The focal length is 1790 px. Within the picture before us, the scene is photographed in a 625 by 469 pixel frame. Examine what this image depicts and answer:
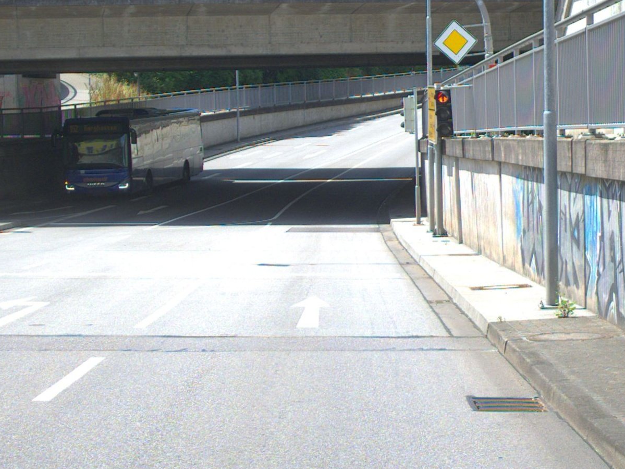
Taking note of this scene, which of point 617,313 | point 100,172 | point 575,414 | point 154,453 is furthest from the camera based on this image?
point 100,172

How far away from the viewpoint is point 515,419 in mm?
11577

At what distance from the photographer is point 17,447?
1036cm

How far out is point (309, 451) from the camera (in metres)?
10.2

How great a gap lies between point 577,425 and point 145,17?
4363 cm

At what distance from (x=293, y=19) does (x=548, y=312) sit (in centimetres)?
3678

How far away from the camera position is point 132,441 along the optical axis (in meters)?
10.6

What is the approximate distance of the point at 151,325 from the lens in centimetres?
1850

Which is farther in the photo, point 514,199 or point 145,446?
point 514,199

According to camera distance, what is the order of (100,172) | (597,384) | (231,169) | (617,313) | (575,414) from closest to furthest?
1. (575,414)
2. (597,384)
3. (617,313)
4. (100,172)
5. (231,169)

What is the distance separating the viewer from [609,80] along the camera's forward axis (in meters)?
17.7

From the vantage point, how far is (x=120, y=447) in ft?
33.8

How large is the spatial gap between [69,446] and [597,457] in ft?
10.1

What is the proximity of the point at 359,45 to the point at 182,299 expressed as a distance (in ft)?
107

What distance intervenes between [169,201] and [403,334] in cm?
4417

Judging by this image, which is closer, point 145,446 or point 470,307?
point 145,446

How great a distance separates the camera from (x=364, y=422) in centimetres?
1149

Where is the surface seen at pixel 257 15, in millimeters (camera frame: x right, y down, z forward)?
(-1676, -6565, 54056)

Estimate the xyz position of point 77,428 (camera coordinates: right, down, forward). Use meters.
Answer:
(-1.46, 1.20, 11.20)

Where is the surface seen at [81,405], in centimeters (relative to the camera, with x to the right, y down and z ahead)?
(-158, 116, 1229)

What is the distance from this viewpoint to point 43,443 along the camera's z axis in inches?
415

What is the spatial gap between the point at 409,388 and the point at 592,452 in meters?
3.17
